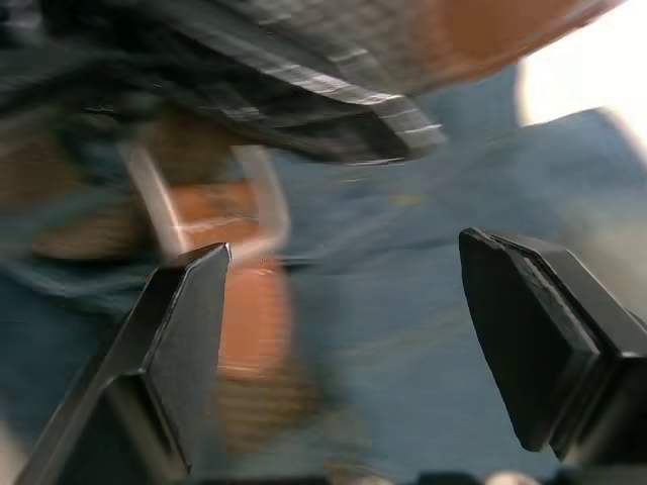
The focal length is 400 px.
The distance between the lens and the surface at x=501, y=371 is 79 mm.
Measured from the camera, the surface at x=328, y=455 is 166 mm away.
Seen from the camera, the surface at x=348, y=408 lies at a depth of 178 mm.
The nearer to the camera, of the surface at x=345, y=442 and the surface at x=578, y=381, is the surface at x=578, y=381.
